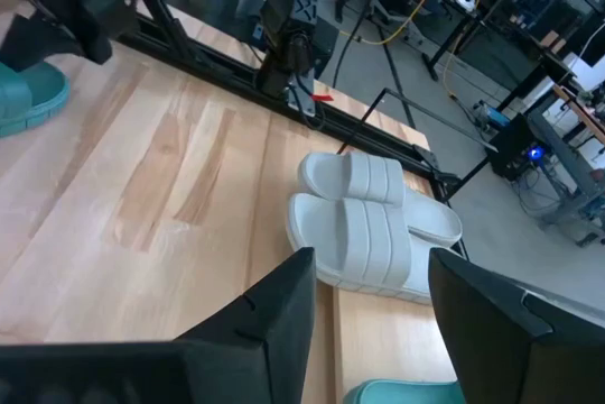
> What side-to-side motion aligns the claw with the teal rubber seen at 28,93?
left by 31.7cm
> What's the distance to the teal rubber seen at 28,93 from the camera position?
~34.8cm
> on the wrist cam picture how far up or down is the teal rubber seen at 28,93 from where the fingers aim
up by 2.8cm
